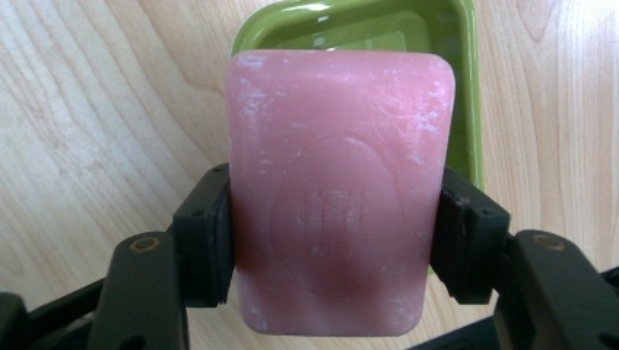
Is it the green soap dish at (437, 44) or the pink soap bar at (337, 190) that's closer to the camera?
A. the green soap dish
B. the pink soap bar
B. the pink soap bar
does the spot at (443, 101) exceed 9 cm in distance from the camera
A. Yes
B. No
B. No
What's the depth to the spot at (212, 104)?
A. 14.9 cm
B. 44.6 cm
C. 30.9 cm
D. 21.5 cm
A. 14.9 cm
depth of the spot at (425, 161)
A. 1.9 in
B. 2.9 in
B. 2.9 in
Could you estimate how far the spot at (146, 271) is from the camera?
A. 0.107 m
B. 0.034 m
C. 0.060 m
C. 0.060 m
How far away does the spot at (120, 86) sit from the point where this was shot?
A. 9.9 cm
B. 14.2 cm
B. 14.2 cm
